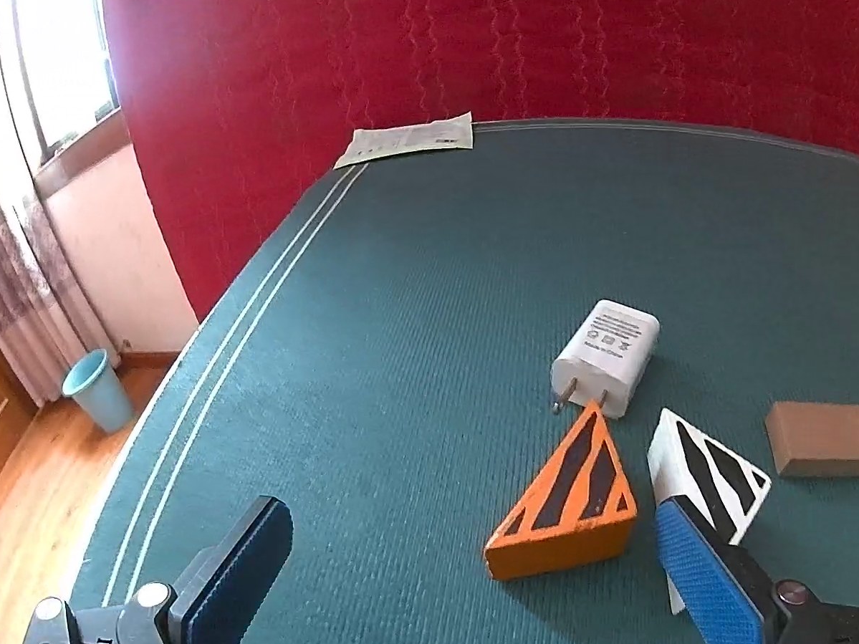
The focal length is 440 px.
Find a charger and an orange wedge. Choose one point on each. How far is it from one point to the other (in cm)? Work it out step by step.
Charger: at (605, 355), depth ~ 15.5 cm
Orange wedge: at (569, 509), depth ~ 11.2 cm
Offset in the image plane ~ 4.8 cm
Depth offset = 15.5 - 11.2 = 4.3 cm
Straight-line distance = sqrt(offset in the image plane**2 + depth offset**2) = sqrt(4.8**2 + 4.3**2) = 6.4 cm
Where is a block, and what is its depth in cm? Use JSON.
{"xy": [831, 448], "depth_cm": 12.2}
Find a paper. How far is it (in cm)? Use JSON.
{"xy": [411, 138], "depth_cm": 42.2}
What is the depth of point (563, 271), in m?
0.233
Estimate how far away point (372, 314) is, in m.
0.225
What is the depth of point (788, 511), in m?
0.123
